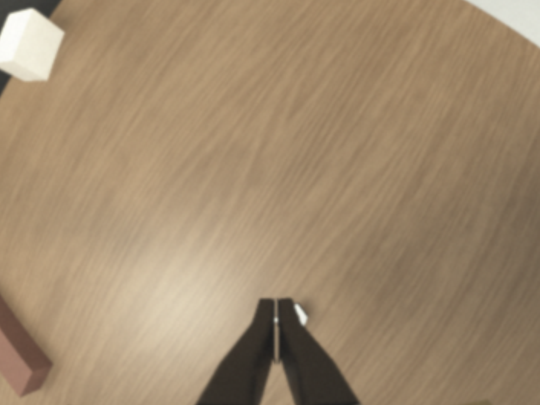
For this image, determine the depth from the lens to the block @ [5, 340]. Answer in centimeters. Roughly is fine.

Around 22 centimeters.

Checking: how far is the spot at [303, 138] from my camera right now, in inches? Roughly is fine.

The camera is 9 inches from the spot at [303, 138].

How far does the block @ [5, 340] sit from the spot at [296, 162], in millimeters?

~259 millimeters

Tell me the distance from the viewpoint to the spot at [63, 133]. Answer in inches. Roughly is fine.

Roughly 10 inches.

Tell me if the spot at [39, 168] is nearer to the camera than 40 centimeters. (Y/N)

Y.

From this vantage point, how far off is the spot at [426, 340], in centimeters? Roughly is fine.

Close to 19 centimeters.

